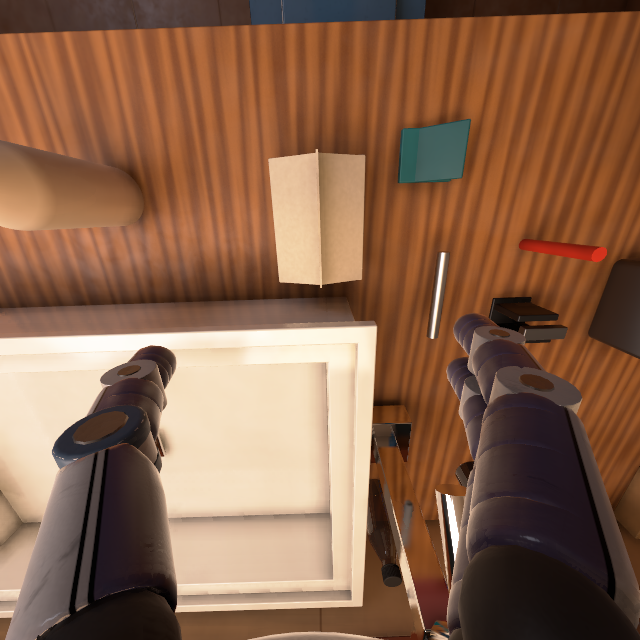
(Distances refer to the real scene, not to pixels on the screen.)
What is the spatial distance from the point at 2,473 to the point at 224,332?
630 mm

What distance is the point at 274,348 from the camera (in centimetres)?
28.6

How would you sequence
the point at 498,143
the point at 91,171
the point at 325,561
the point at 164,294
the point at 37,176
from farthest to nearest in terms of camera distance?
the point at 325,561 > the point at 164,294 > the point at 498,143 > the point at 91,171 > the point at 37,176

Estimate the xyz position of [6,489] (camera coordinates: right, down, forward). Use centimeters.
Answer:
(-61.8, 33.4, 51.8)

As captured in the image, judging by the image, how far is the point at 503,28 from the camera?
297 mm

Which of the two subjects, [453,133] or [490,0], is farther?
[490,0]

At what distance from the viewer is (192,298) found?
409 mm

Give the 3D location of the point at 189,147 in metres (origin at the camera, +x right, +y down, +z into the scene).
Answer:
(-0.167, -0.221, 0.336)

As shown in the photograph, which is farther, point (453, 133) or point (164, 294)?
point (164, 294)

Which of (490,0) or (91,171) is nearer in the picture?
(91,171)

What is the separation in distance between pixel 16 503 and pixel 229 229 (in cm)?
71.7

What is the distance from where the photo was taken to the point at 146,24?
0.937 m

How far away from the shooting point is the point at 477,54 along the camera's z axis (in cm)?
30.5

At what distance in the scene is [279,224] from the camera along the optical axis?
28.8 centimetres

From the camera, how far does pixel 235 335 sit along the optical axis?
0.263 meters

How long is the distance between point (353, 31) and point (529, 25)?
0.652ft

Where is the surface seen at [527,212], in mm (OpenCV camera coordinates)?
(291, -151, 369)

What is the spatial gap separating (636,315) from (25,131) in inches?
33.18

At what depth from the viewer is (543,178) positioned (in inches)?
13.91

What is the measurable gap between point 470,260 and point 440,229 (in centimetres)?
6.8

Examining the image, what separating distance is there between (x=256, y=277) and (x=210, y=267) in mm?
69

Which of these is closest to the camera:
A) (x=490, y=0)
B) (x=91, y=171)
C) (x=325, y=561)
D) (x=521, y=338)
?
(x=521, y=338)

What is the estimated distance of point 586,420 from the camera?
508 millimetres
